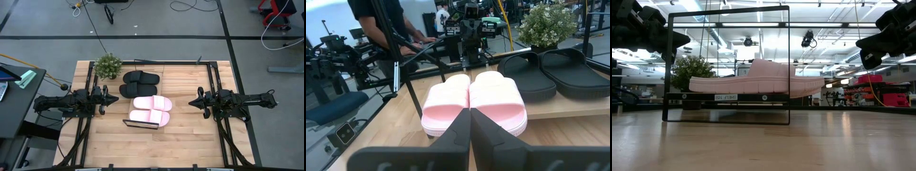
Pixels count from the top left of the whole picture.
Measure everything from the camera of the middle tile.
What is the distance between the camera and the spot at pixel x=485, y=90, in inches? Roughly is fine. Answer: I'd estimate 11 in.
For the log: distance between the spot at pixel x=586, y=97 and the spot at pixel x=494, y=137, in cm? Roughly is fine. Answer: They're about 31 cm apart.
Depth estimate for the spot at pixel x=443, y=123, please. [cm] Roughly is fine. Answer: 27 cm.
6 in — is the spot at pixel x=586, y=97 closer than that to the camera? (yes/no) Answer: No
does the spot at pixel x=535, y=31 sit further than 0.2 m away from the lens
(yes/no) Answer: Yes
